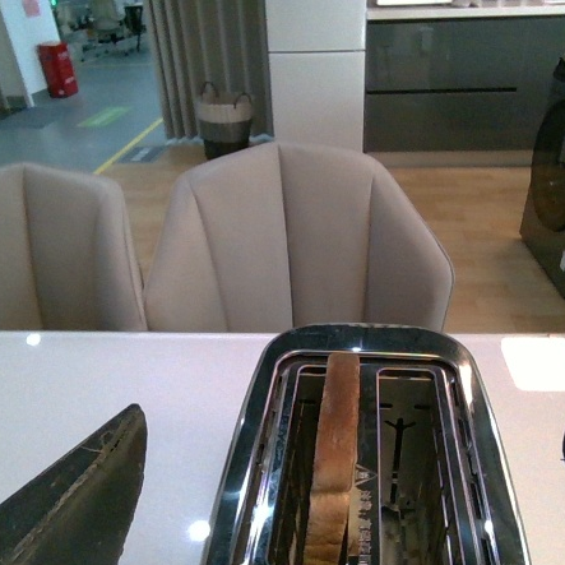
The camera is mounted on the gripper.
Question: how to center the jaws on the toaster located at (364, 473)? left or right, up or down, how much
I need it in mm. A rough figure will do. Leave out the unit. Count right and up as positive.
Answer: (19, -139)

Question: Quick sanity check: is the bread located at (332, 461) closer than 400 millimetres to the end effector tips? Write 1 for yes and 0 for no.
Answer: 1

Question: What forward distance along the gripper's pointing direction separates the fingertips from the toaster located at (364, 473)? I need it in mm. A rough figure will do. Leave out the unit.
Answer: 114

